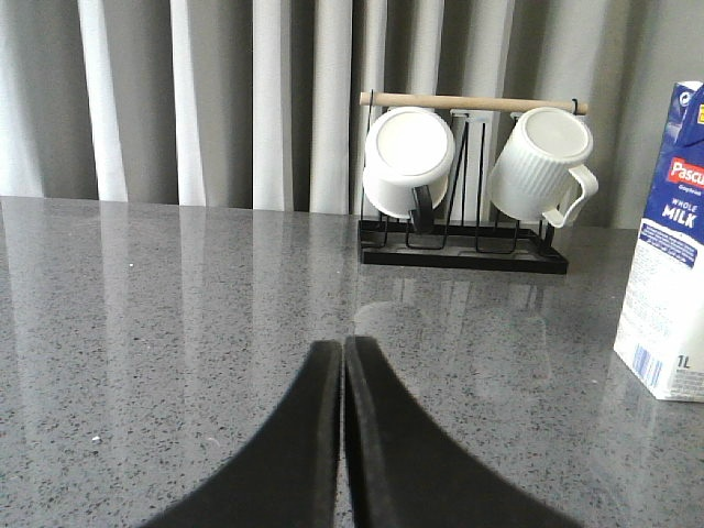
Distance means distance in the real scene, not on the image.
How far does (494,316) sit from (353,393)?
15.59 inches

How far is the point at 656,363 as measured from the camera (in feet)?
1.189

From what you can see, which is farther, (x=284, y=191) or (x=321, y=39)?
(x=284, y=191)

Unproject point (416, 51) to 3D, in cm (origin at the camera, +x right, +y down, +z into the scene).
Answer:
(8.3, -24.6, 70.7)

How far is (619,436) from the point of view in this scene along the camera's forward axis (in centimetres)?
31.9

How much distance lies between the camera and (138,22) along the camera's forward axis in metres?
0.720

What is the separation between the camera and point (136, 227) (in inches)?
25.92

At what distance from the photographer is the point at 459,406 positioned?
1.107 ft

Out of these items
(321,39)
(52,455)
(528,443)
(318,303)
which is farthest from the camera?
(321,39)

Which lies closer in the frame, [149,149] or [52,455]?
[52,455]

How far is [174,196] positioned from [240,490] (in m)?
0.793

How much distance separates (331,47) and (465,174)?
242 mm

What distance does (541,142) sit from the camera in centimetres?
52.4

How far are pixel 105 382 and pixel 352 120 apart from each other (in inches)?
19.43

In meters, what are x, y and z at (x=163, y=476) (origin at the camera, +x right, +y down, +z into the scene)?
(-0.094, 0.118, 0.271)

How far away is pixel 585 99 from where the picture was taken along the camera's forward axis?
0.715 m

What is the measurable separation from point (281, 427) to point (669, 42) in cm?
81.5

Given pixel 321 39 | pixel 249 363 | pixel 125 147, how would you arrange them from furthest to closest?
pixel 125 147
pixel 321 39
pixel 249 363

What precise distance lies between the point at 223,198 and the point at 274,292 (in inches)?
12.84

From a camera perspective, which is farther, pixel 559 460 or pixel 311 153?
pixel 311 153

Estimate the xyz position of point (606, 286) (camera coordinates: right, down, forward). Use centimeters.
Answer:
(25.8, 4.7, 55.1)

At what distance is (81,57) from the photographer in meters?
0.754

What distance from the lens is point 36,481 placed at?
26.4 centimetres
